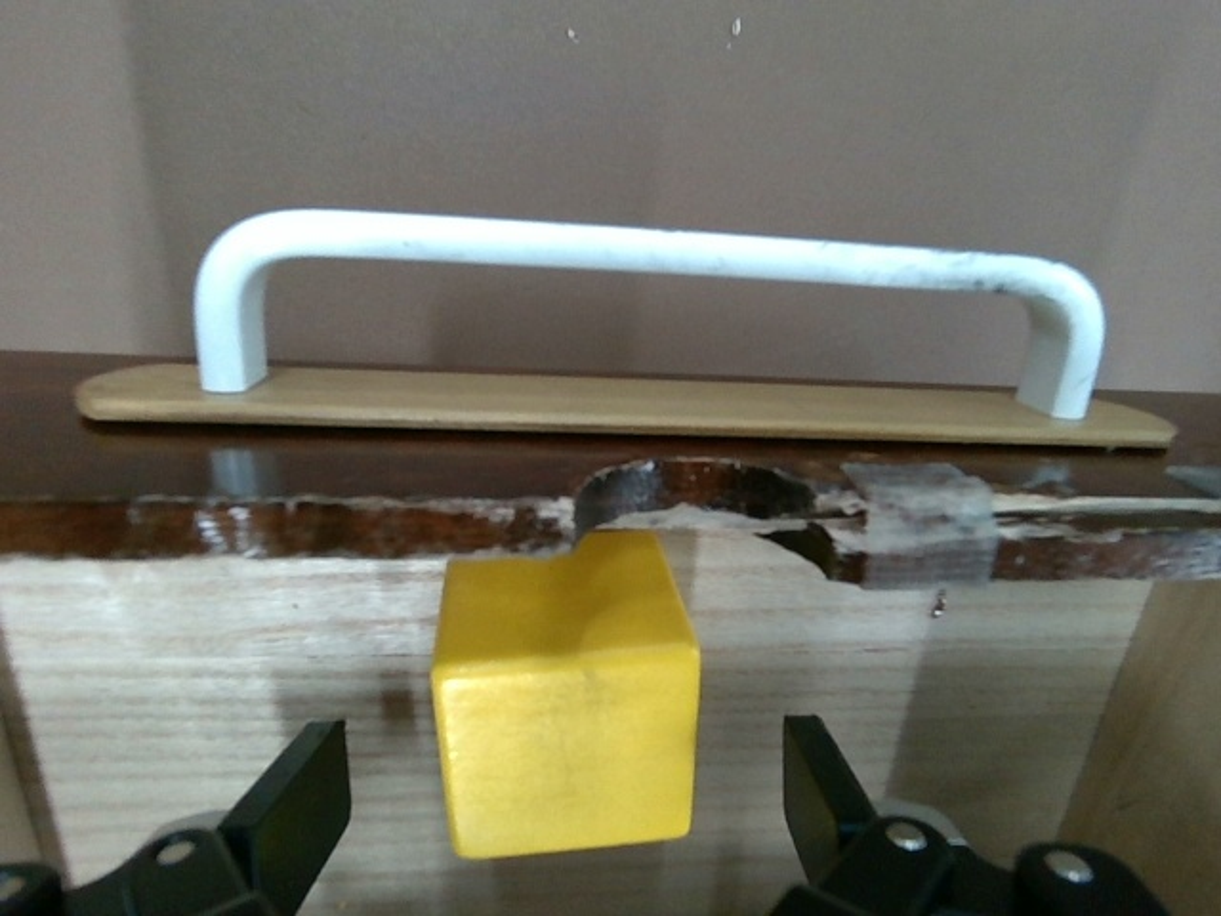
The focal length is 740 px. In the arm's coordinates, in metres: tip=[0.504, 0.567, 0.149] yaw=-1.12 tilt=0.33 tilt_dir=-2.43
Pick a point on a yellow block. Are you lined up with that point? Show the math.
Yellow block: pixel (565, 695)
Spot straight below the gripper: (566, 729)
Offset right in the image ≈ 0.000 m
Offset up in the image ≈ 0.028 m
Image right, in the arm's axes = (cos(yaw), sin(yaw)) = (cos(-1.12), sin(-1.12)) = (0.436, -0.900)
Image up, in the arm's axes = (-sin(yaw), cos(yaw)) = (0.900, 0.436)
Move = offset right × image right + offset up × image up = 0.000 × (0.436, -0.900) + 0.028 × (0.900, 0.436) = (0.025, 0.012) m
New position = tip + move = (0.504, 0.567) + (0.025, 0.012) = (0.529, 0.579) m
Length of the move = √(0.025² + 0.012²) = 0.028 m
Lined up (within 0.02 m)? 0.028 ≥ 0.02, so no
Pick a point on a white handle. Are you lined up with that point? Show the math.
White handle: pixel (649, 258)
Spot straight below the gripper: (566, 729)
Offset right in the image ≈ 0.018 m
Offset up in the image ≈ 0.101 m
Image right, in the arm's axes = (cos(yaw), sin(yaw)) = (cos(-1.12), sin(-1.12)) = (0.436, -0.900)
Image up, in the arm's axes = (-sin(yaw), cos(yaw)) = (0.900, 0.436)
Move = offset right × image right + offset up × image up = 0.018 × (0.436, -0.900) + 0.101 × (0.900, 0.436) = (0.099, 0.028) m
New position = tip + move = (0.504, 0.567) + (0.099, 0.028) = (0.603, 0.595) m
Length of the move = √(0.099² + 0.028²) = 0.103 m
Lined up (within 0.02 m)? 0.103 ≥ 0.02, so no
